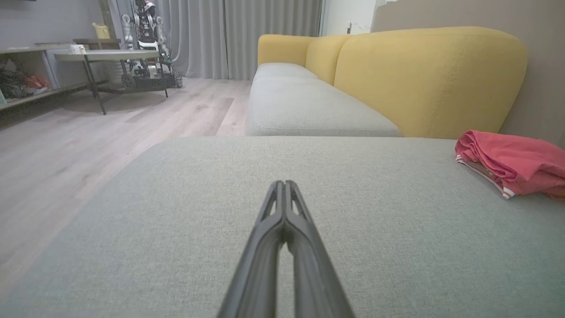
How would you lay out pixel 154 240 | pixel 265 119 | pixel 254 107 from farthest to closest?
pixel 254 107 > pixel 265 119 > pixel 154 240

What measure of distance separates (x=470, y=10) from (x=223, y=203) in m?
1.21

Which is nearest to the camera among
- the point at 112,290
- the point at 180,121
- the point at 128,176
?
the point at 112,290

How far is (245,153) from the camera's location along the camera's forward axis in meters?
0.45

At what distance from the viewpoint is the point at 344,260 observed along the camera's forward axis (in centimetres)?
24.2

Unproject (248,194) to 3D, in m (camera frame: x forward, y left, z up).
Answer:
(0.329, 0.049, -0.065)

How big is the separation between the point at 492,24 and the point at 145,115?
7.030 ft

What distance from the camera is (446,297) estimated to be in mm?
217

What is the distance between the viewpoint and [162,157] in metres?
0.44

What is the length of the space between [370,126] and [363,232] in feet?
1.85

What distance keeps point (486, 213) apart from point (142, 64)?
3141 millimetres

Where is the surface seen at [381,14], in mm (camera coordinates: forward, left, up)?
(1562, -744, 1018)

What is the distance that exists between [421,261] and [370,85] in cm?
98.0

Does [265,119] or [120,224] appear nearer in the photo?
[120,224]

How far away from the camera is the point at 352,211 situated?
0.30 meters

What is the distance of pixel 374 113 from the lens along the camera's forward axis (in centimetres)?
86.4

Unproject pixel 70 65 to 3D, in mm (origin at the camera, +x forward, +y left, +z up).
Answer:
(1846, 1896, 780)

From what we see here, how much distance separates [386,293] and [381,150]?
1.037ft

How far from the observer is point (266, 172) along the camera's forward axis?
1.254 ft

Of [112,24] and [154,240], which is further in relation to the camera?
[112,24]

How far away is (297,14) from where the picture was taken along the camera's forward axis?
10.729 ft

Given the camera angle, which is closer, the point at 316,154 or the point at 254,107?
the point at 316,154

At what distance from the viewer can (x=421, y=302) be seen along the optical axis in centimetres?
21.3
